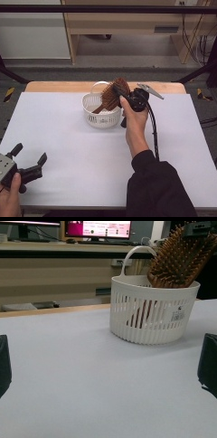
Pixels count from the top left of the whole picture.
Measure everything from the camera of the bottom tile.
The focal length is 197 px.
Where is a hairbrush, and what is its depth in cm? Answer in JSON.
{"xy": [181, 259], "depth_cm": 33.1}
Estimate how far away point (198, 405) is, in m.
0.217
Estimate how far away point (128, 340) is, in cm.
34.7
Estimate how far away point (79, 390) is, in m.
0.233
